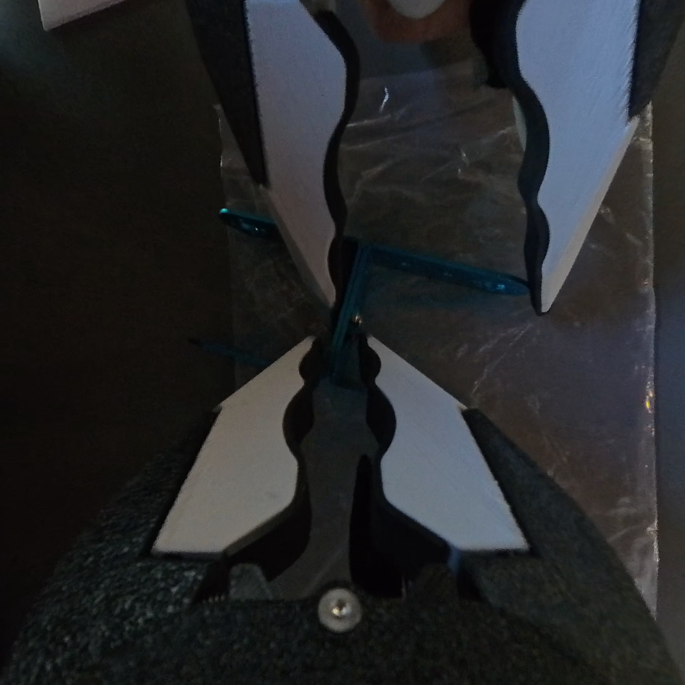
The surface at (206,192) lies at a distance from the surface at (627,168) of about 7.1 inches.
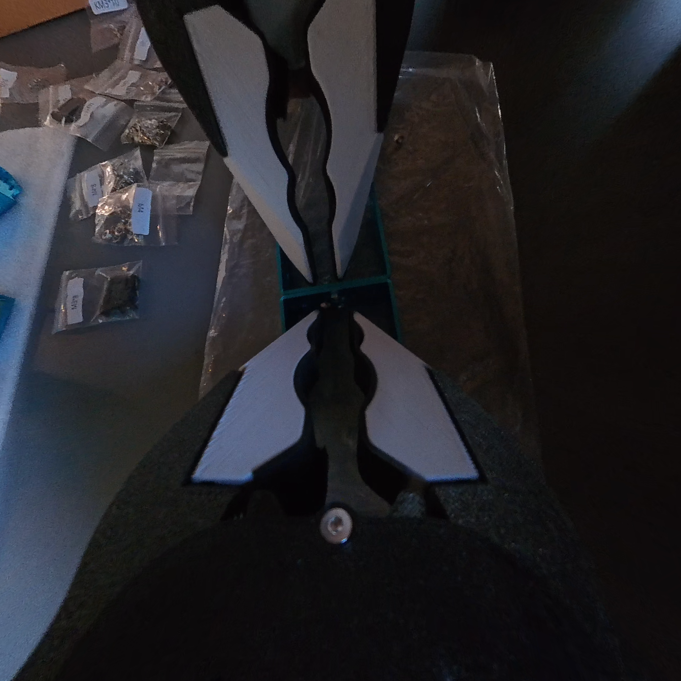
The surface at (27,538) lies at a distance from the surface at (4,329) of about 5.0 inches.
